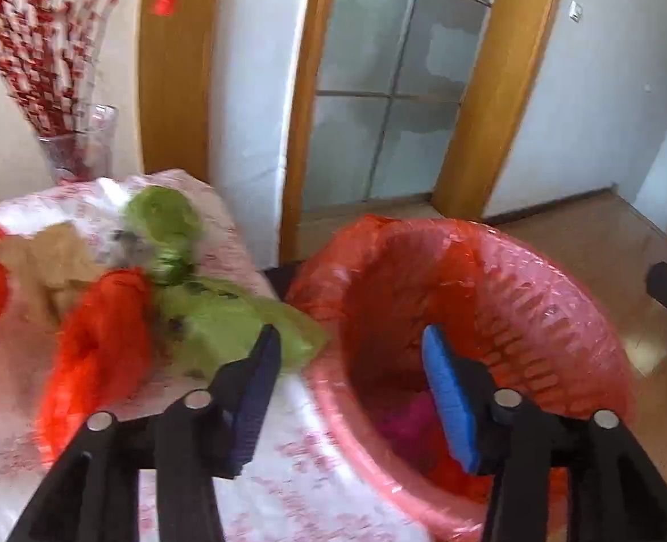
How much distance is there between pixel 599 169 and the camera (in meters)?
2.147

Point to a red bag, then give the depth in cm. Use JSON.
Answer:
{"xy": [99, 340], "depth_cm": 13.7}

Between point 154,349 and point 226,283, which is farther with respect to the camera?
point 226,283

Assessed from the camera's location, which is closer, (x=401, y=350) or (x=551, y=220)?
(x=401, y=350)

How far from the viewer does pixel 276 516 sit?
13.8 cm

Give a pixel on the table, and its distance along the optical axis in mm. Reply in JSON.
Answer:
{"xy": [265, 502], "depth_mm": 143}

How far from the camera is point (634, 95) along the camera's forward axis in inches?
67.62

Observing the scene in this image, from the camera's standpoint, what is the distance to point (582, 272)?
5.172ft

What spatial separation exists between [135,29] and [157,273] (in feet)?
1.978

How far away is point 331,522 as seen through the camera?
0.458 ft

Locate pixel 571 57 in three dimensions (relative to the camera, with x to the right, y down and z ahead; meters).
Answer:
(1.101, -0.979, 1.118)

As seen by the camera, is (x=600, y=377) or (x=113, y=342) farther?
(x=600, y=377)

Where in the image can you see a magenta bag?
[410,420]

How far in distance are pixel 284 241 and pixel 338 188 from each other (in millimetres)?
498

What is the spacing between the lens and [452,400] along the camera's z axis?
0.084 m

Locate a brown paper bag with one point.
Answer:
[49,269]

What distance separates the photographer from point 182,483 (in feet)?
0.173

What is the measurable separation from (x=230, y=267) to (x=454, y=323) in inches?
10.13

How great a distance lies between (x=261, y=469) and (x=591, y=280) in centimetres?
199.1

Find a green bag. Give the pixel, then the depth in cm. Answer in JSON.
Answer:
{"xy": [208, 314], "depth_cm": 17.8}

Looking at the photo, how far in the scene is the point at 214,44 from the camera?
0.576m

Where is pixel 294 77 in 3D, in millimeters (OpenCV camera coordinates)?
(-95, -439, 709)
